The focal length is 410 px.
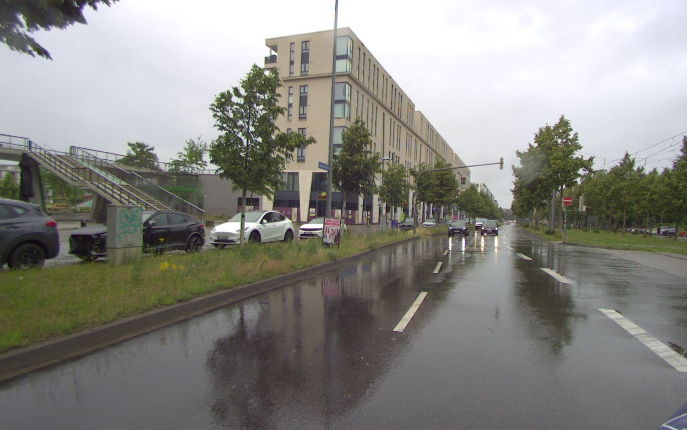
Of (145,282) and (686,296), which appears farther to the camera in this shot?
(686,296)

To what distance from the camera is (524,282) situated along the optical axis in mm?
9470

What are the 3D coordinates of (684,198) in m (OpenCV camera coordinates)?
(31.35, -1.46, 37.54)

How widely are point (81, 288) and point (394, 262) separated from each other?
24848 mm

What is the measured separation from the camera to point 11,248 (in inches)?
349

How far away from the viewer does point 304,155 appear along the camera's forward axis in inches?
2248

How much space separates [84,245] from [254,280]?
623 centimetres

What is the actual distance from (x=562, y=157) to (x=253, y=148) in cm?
2731

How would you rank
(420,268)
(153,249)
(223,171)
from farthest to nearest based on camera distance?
(420,268), (223,171), (153,249)

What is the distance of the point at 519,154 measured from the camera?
43710 millimetres

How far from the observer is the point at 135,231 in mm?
10035

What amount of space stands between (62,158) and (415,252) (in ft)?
121

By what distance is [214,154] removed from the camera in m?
12.4

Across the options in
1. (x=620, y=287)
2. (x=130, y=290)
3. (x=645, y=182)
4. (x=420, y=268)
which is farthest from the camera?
(x=645, y=182)

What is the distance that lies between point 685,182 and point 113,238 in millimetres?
46005

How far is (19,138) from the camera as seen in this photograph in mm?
40883

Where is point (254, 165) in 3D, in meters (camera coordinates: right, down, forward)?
(-2.89, -1.55, 13.39)

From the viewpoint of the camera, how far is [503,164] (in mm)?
32395

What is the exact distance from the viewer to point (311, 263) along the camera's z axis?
10638 mm

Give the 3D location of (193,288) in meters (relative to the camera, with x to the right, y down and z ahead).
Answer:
(-2.42, 1.14, 6.59)

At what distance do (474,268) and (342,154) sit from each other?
33.0ft

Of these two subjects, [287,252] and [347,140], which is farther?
[347,140]

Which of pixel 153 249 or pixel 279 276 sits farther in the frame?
pixel 153 249
